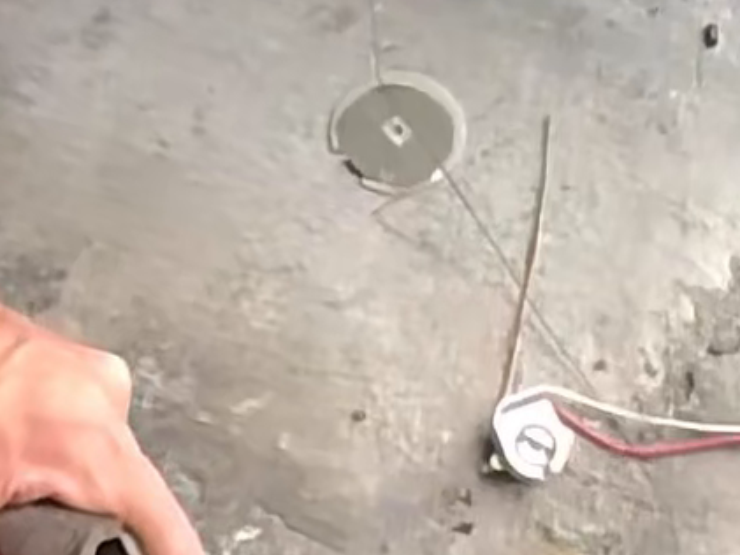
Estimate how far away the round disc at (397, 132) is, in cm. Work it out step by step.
Edge pixels: (327, 132), (466, 132)
Actual size ≈ 6.0 cm
Size in the image = 466 − 327 = 139 px
Focal length ≈ 1110 px
Depth = focal length × actual size / size in the image = 1110 × 6.0 / 139 = 47.9 cm
